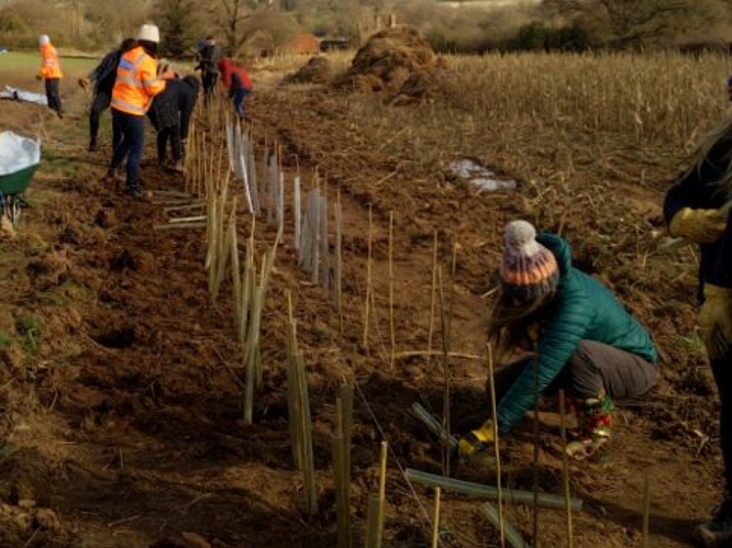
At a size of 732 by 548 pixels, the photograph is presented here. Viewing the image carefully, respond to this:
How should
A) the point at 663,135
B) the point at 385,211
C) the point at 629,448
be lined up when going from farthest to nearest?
1. the point at 663,135
2. the point at 385,211
3. the point at 629,448

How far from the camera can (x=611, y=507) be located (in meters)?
3.56

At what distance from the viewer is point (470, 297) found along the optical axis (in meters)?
6.07

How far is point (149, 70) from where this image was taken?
27.3 feet

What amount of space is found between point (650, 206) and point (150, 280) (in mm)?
4966

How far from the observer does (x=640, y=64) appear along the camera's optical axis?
54.5 ft

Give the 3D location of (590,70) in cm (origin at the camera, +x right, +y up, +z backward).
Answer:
(381, 349, -1653)

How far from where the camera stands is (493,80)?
19379 mm

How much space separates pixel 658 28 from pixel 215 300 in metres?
27.8

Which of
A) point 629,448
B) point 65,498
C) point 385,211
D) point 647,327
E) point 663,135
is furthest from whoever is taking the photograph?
point 663,135

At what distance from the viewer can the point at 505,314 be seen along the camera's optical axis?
3542 mm

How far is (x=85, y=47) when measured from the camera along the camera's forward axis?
5074 cm

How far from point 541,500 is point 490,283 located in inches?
132

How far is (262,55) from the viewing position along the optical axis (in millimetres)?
37497

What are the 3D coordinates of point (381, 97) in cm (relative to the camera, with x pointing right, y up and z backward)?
(34, 409, -2212)

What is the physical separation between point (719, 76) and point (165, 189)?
927 cm

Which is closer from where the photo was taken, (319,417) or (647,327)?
(319,417)

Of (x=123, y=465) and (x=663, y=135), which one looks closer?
(x=123, y=465)

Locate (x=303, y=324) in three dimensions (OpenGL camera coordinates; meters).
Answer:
(-0.34, -0.27, -5.27)

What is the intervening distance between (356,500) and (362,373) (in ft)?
4.15

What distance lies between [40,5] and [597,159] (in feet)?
173

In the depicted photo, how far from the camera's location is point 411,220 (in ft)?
27.0

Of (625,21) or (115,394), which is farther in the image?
(625,21)
